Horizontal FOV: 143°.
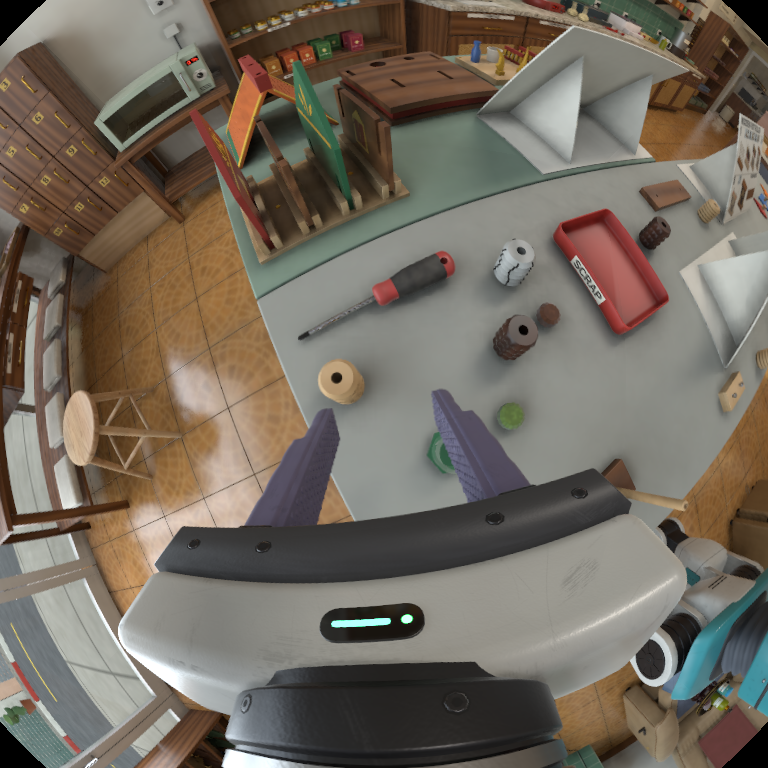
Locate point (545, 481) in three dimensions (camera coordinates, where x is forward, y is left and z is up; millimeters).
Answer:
(308, -185, -112)

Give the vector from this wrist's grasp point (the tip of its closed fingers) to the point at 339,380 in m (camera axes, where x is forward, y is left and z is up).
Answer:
(0.113, 0.047, 0.025)

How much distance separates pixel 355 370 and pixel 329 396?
3.5 centimetres

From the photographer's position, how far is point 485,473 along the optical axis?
0.10m

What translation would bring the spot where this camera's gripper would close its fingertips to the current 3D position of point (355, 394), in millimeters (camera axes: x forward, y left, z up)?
(99, 29, 11)

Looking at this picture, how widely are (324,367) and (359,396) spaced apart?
5.9cm

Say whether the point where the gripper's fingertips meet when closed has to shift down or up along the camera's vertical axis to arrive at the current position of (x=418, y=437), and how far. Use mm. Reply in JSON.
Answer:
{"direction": "down", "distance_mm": 36}

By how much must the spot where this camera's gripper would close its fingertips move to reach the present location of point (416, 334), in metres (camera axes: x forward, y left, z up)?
(0.140, -0.037, 0.078)

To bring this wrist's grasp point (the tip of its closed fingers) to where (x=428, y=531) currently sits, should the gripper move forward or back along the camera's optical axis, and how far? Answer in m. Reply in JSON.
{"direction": "back", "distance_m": 0.141}

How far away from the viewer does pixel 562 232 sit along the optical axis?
1.073 ft

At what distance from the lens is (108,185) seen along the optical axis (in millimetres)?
931

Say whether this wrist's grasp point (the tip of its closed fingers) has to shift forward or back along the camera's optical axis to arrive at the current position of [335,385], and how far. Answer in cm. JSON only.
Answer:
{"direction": "forward", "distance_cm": 7.9}

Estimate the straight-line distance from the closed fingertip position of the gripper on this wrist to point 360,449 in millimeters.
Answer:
135

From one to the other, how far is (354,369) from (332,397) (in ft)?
0.11

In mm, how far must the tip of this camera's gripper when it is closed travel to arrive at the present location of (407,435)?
129

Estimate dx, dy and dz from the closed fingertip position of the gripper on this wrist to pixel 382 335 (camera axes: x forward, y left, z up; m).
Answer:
(0.142, 0.002, 0.077)

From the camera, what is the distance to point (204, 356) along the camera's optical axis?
1.23m

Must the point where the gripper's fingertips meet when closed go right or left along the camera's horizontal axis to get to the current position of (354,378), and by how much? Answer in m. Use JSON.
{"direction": "left", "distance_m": 0.028}

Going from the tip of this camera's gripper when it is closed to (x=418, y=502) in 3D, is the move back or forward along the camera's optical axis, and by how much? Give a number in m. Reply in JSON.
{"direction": "forward", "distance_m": 0.109}

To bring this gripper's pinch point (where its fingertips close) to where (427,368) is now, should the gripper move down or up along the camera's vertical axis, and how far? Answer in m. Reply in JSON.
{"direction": "up", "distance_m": 0.039}
